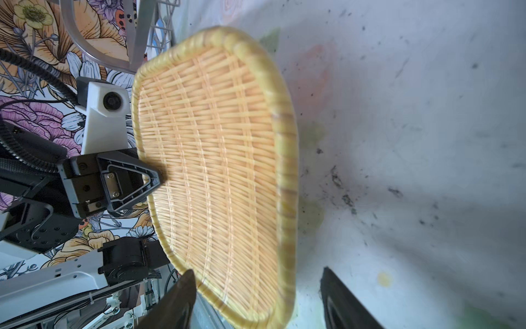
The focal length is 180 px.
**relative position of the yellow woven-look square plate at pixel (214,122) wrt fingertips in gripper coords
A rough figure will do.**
Left 3 cm; up 6 cm; forward 8 cm.

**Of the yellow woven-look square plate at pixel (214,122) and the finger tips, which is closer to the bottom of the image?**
The finger tips.

